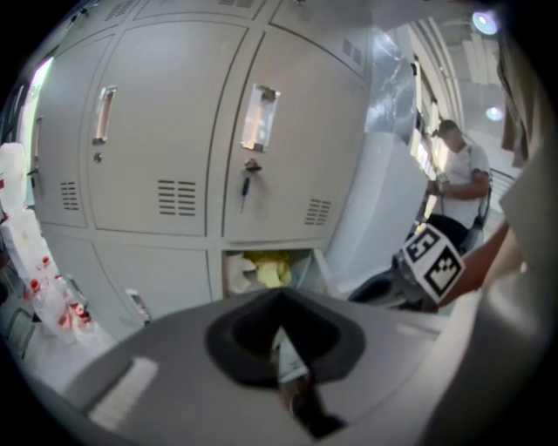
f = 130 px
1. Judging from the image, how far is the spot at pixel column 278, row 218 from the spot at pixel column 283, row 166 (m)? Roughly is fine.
~0.10 meters.
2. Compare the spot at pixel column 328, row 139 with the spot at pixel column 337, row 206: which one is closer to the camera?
The spot at pixel column 328, row 139.
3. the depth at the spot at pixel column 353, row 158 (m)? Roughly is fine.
~0.28 meters.
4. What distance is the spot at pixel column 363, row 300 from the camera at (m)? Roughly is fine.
~0.18 meters.
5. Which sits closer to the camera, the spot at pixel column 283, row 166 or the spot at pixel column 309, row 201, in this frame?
The spot at pixel column 283, row 166.
